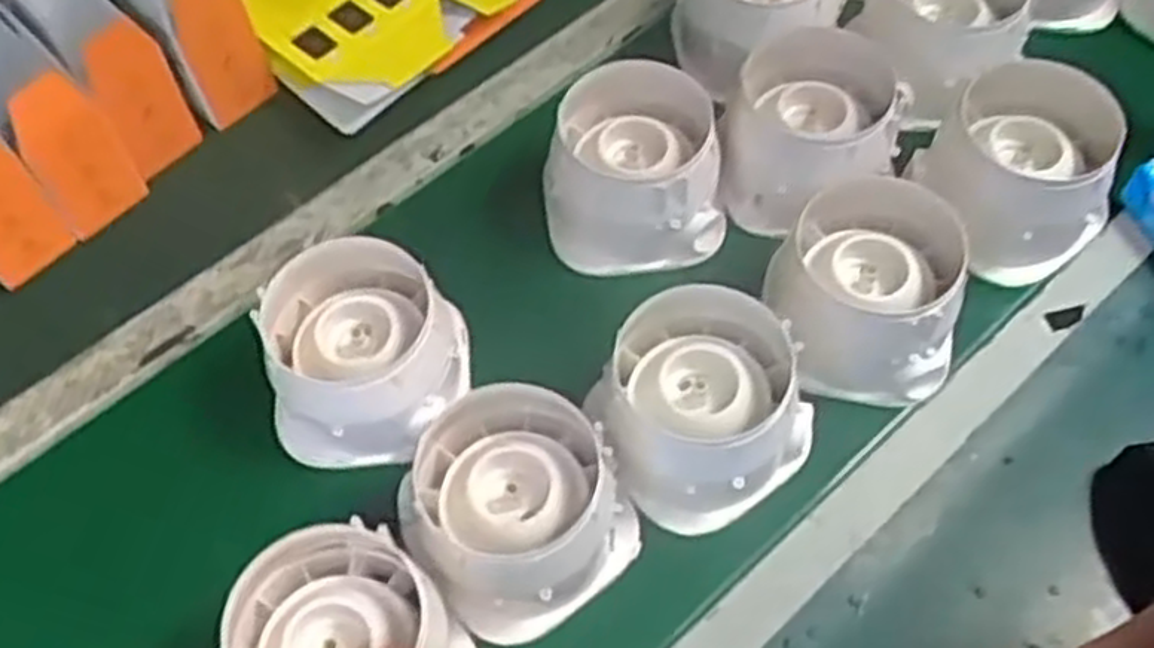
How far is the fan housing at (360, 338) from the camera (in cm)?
76.6
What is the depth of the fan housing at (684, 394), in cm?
73.1
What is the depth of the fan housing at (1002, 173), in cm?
81.2
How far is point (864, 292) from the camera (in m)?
0.73
